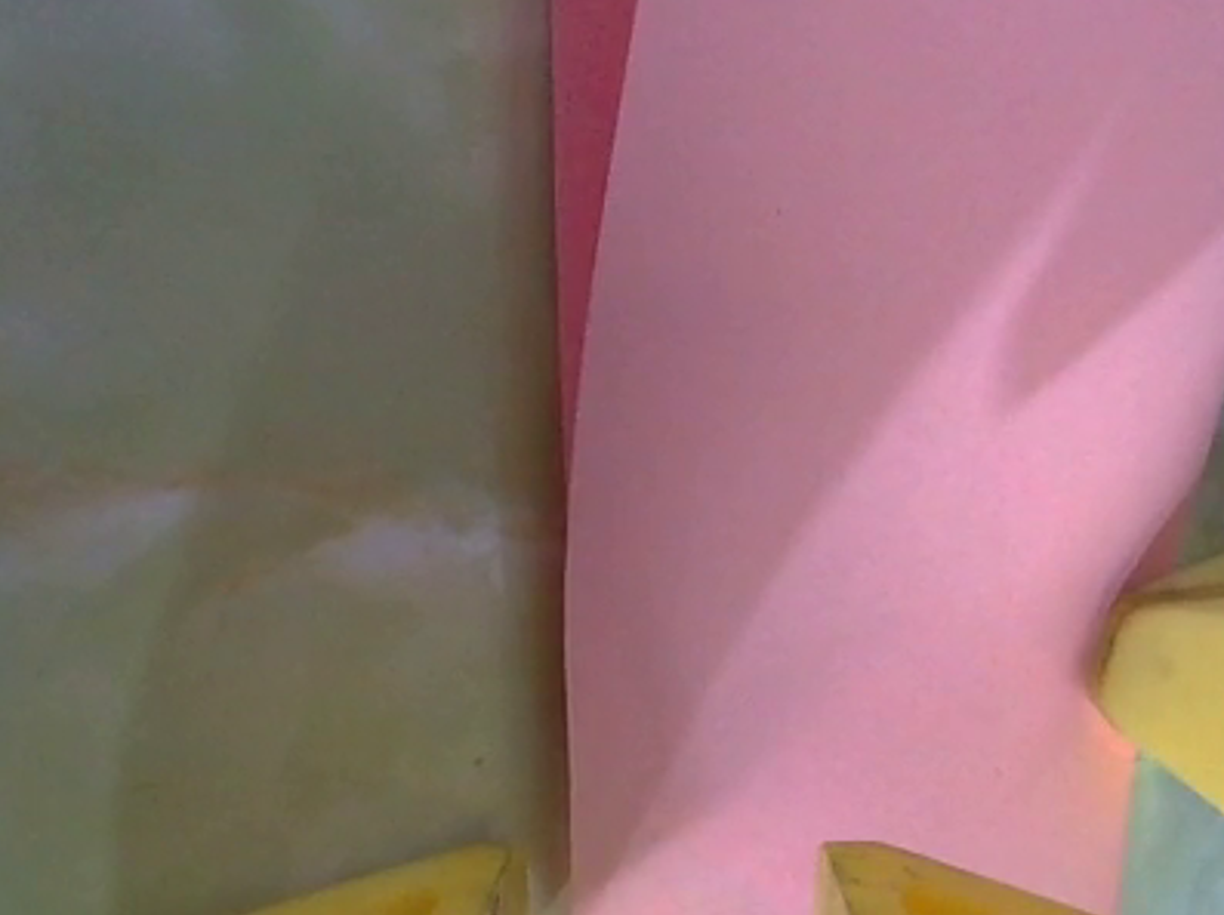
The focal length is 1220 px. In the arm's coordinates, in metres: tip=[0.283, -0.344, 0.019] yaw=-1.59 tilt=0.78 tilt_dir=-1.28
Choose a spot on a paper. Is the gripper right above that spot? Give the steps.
Paper: pixel (963, 325)
Spot straight below the gripper: (615, 790)
Offset right in the image ≈ 0.041 m
Offset up in the image ≈ 0.034 m
Image right, in the arm's axes = (cos(yaw), sin(yaw)) = (cos(-1.59), sin(-1.59)) = (-0.019, -1.000)
Image up, in the arm's axes = (-sin(yaw), cos(yaw)) = (1.000, -0.019)
Move = offset right × image right + offset up × image up = 0.041 × (-0.019, -1.000) + 0.034 × (1.000, -0.019) = (0.033, -0.042) m
Goal = tip + move = (0.283, -0.344) + (0.033, -0.042) = (0.316, -0.386) m
Distance to move = √(0.033² + (-0.042)²) = 0.053 m
Lined up (within 0.02 m)? 0.053 ≥ 0.02, so no
